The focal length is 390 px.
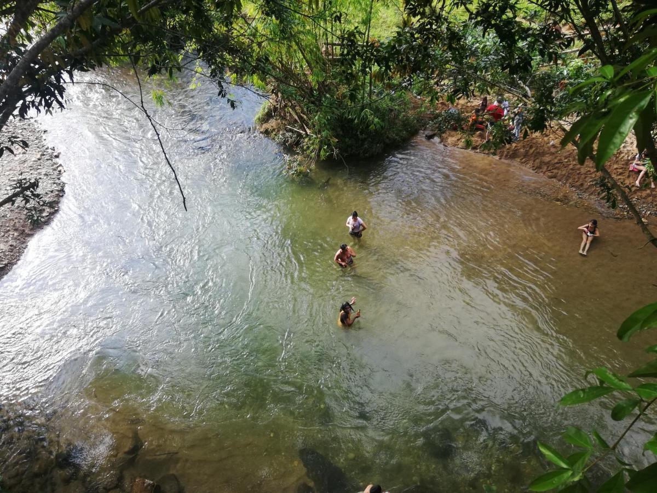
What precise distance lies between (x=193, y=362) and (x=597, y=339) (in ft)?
22.6

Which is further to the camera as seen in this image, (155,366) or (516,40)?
(155,366)

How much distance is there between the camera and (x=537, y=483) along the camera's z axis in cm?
102

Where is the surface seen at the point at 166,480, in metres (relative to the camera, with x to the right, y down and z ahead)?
(-2.21, 3.18, 5.27)

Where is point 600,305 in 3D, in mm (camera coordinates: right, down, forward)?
(4919, 1073, 7008)

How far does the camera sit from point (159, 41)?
430 centimetres

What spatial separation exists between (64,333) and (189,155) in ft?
20.5

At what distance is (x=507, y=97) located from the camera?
11.3 m

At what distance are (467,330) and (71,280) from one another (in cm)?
825

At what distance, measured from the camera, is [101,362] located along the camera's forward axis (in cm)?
686

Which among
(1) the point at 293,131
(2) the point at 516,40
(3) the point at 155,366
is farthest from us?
(1) the point at 293,131

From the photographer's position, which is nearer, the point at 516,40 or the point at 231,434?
the point at 516,40

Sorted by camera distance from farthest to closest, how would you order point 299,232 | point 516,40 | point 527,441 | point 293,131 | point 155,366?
point 293,131, point 299,232, point 155,366, point 527,441, point 516,40

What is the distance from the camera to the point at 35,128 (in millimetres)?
12953

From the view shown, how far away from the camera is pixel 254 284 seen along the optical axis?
8039mm

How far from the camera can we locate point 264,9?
600 centimetres

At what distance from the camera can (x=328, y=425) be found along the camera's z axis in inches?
227

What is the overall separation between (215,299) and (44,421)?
10.6ft

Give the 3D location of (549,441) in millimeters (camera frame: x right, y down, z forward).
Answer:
(3060, 2703, 5375)

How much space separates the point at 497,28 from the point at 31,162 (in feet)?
41.2

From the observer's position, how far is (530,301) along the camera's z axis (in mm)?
7234

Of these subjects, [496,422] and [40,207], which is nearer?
[496,422]

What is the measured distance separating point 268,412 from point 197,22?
17.6 ft
